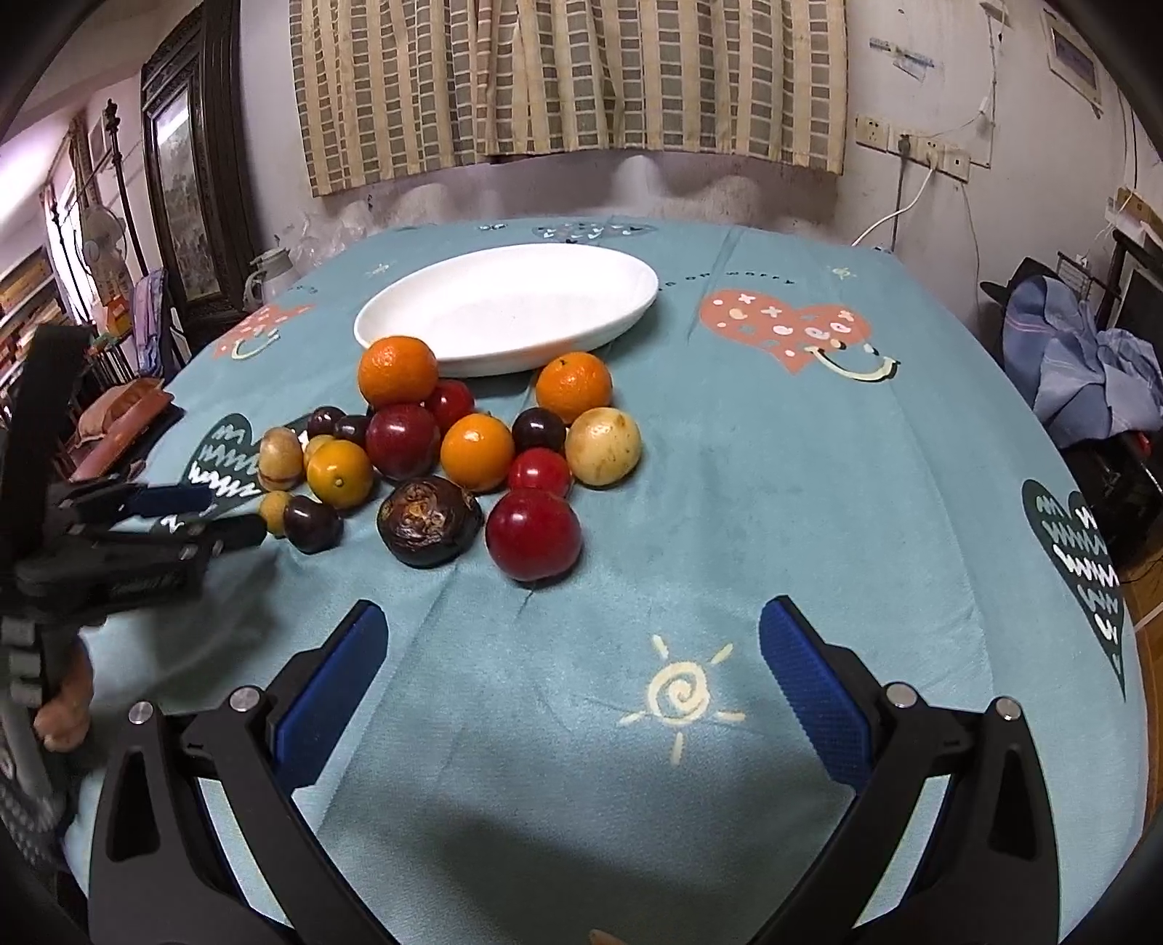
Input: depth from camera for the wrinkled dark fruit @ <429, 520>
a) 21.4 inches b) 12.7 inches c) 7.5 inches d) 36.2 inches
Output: c)
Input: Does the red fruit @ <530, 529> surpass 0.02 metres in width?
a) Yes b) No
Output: a)
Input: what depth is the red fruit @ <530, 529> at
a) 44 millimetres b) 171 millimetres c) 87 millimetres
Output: b)
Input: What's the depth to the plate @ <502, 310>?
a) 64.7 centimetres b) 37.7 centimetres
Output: b)
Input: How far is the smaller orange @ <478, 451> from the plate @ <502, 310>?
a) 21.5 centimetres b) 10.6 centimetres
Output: a)
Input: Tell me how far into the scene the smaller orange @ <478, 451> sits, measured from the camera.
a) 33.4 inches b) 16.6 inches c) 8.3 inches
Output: c)
